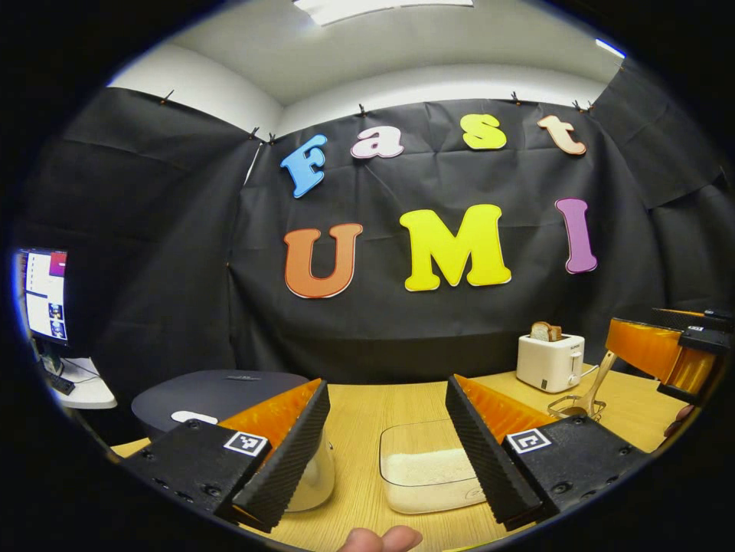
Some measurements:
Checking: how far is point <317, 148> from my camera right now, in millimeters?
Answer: About 989 mm.
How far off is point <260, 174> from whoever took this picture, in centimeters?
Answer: Looks like 105.9 cm.
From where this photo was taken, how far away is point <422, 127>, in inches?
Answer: The depth is 32.0 in.
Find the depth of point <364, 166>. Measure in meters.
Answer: 0.887 m from the camera.
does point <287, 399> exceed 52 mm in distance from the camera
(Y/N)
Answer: Y
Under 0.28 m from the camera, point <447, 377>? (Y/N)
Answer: N
